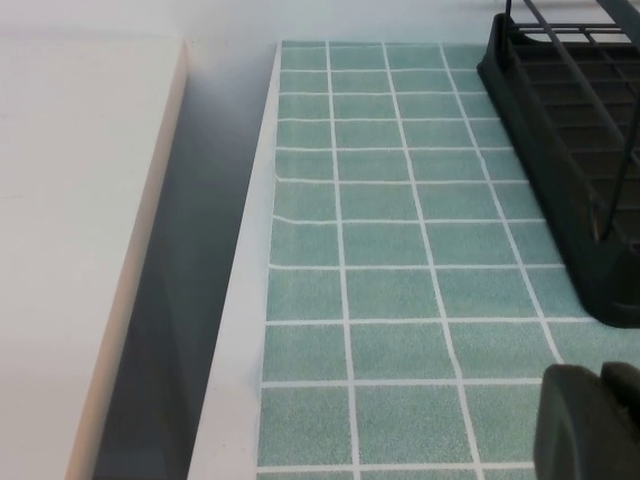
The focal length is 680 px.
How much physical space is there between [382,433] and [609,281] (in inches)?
5.08

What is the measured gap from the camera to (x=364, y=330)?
0.310 m

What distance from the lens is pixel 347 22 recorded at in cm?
54.4

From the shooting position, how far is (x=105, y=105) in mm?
480

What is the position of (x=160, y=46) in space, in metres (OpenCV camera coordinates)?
(-0.128, -0.156, 0.554)

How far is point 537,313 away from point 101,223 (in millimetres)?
237

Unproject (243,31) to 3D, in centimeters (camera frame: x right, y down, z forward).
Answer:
(-6.1, -16.7, 55.1)

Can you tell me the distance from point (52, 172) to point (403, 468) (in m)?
0.281

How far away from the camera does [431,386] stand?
28.6 cm

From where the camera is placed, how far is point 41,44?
0.552 m

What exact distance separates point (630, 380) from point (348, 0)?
0.478 m

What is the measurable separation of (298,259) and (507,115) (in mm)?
190

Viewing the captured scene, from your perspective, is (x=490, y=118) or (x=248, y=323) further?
(x=490, y=118)

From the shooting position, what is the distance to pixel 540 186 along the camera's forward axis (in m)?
0.384

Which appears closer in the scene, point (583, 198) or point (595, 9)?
point (583, 198)

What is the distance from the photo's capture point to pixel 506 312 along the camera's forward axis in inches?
12.62

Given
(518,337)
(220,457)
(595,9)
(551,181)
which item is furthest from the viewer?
(595,9)

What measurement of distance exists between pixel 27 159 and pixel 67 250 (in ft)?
0.315

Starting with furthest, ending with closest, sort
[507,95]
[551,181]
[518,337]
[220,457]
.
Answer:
1. [507,95]
2. [551,181]
3. [518,337]
4. [220,457]

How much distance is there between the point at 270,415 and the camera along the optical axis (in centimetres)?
27.4

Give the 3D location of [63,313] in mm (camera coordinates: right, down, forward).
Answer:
(-122, 35, 328)

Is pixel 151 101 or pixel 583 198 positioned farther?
pixel 151 101

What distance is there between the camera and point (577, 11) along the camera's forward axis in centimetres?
53.9
